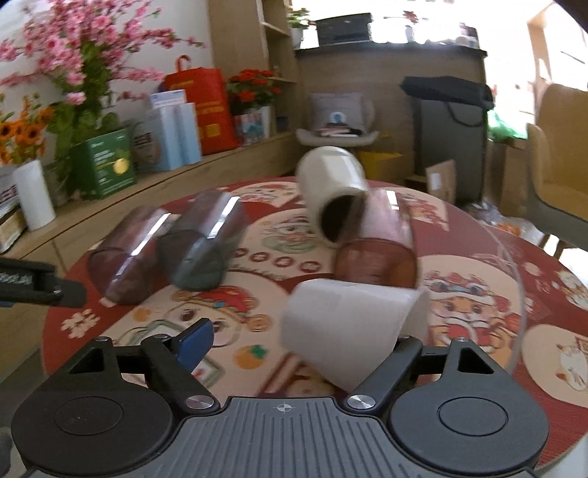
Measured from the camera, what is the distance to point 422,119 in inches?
51.43

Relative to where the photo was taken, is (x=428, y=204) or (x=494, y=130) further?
(x=494, y=130)

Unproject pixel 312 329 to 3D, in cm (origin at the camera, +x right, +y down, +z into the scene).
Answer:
(1.4, 3.1, 11.5)

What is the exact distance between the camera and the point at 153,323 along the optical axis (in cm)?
20.4

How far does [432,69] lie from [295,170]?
1203mm

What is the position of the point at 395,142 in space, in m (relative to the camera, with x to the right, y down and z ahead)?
(0.770, -0.767, 1.622)

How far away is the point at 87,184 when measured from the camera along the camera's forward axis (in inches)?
26.92

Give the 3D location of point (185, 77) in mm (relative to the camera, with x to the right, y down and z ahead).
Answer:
(-404, -760, 929)

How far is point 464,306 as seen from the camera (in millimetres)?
181

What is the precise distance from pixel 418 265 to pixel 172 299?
0.201 meters

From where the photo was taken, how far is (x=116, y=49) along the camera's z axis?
2.110ft

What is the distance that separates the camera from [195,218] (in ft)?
0.753

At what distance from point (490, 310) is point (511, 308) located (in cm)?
2.4

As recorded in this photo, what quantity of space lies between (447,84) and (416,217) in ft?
4.794

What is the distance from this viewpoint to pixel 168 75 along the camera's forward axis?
35.91 inches

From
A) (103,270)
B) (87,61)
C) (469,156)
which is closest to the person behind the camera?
(103,270)

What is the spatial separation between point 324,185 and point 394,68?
175.8 centimetres

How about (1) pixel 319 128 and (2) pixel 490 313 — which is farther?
(1) pixel 319 128

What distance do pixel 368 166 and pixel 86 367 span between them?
62.33 inches

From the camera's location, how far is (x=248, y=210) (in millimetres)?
422

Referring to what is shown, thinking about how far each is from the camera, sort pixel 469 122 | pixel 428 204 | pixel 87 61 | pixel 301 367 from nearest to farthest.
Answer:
pixel 301 367
pixel 428 204
pixel 87 61
pixel 469 122

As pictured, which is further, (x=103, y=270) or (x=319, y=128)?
(x=319, y=128)

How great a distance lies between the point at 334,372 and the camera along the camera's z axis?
109mm
